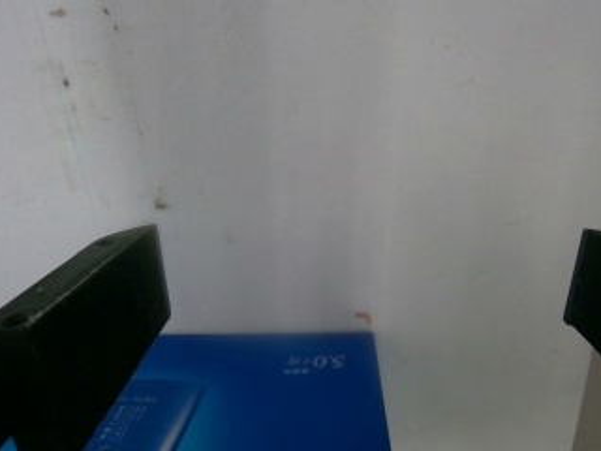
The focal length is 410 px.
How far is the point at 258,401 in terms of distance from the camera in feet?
0.670

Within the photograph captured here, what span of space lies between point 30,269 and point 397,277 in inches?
8.65

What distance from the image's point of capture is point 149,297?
8.9 centimetres

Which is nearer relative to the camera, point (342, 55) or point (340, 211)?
point (342, 55)

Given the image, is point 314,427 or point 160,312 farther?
point 314,427

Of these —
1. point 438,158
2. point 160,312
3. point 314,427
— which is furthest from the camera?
point 438,158

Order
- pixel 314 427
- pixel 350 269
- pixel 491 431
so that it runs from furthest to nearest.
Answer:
pixel 491 431, pixel 350 269, pixel 314 427

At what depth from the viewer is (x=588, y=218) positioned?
0.218 m

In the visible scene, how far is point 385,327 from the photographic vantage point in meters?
0.251

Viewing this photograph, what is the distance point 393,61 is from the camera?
0.651 feet

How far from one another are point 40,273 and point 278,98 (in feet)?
0.589

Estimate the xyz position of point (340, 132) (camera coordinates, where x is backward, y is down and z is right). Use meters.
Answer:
(-0.212, -0.048, 0.021)

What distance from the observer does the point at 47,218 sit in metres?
0.242

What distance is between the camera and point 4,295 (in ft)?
0.861

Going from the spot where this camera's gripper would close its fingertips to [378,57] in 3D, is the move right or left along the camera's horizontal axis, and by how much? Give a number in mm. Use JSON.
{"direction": "right", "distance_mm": 22}

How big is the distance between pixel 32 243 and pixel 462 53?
0.854 feet

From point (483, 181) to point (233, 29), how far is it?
0.493 ft

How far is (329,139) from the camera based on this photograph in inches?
8.42

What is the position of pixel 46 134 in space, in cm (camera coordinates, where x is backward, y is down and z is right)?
(-22.4, -4.9, -13.5)

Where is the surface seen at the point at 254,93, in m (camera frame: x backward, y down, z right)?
(-0.208, -0.067, -0.023)

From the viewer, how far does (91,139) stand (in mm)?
223

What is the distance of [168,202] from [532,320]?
0.750 ft

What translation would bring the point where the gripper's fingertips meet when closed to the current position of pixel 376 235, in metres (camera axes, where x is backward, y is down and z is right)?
(-0.117, -0.002, 0.027)

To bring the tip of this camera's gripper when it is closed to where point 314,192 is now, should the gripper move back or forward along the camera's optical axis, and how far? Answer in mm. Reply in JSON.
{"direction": "forward", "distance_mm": 111}

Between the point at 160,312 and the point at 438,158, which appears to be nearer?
the point at 160,312

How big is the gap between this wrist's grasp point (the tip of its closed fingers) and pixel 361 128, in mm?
115

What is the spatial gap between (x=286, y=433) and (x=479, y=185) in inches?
6.26
